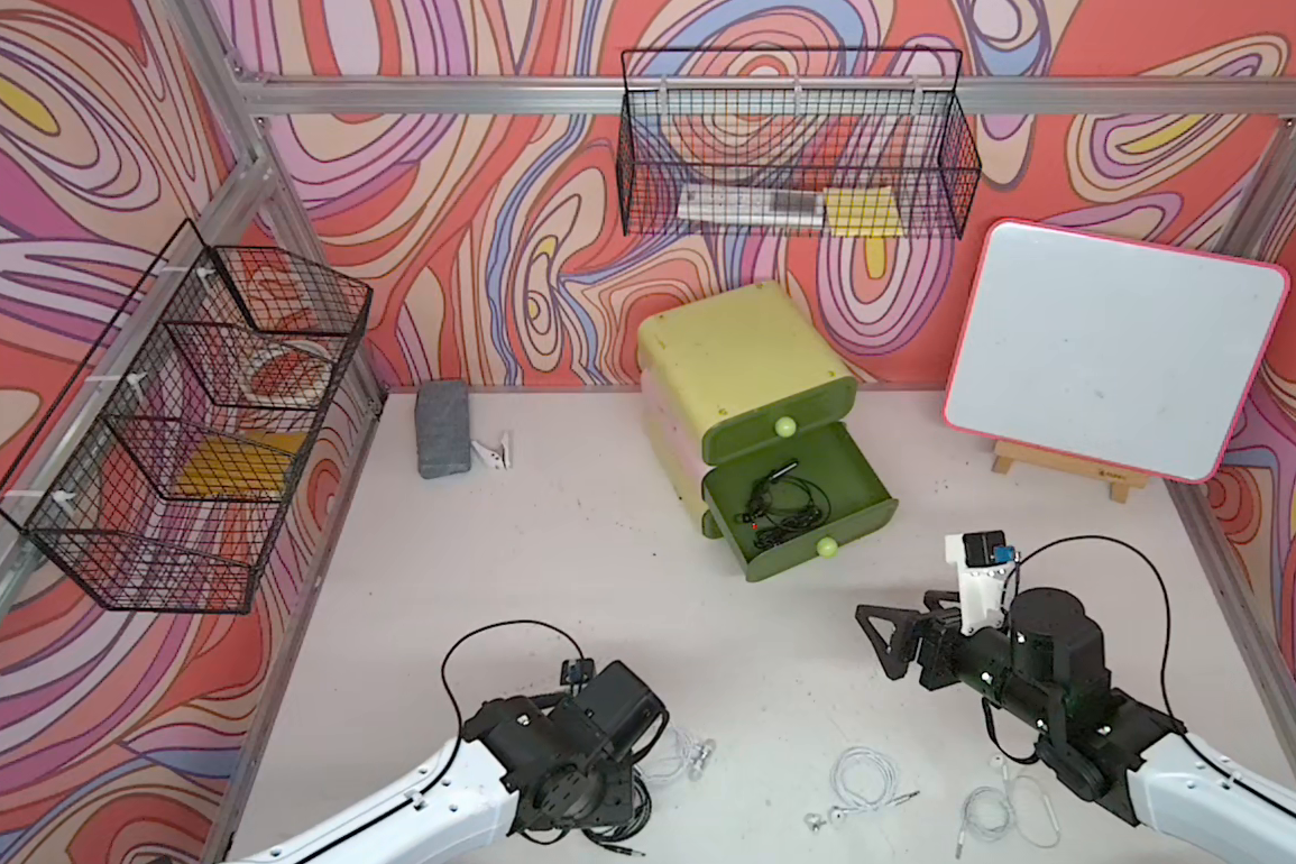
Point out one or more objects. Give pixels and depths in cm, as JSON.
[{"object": "green yellow drawer cabinet", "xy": [744, 402], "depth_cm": 90.7}, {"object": "black earphones with silver buds", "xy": [773, 525], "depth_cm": 96.0}, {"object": "wooden whiteboard easel", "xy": [1120, 484], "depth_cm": 107.4}, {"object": "small white clip", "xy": [497, 458], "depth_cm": 111.3}, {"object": "grey whiteboard eraser", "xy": [443, 412], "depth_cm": 116.2}, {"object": "pink framed whiteboard", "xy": [1111, 349], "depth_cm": 103.2}]
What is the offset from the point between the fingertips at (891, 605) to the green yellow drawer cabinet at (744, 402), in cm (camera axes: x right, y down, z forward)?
-14.8, -21.2, 7.0
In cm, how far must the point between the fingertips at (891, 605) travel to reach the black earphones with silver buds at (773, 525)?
18.2
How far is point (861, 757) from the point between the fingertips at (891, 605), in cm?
17.6
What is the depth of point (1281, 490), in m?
0.991
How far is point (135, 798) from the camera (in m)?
0.773
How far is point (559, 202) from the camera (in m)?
1.035
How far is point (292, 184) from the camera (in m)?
0.989
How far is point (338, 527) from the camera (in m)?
1.103
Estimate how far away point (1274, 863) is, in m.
0.507
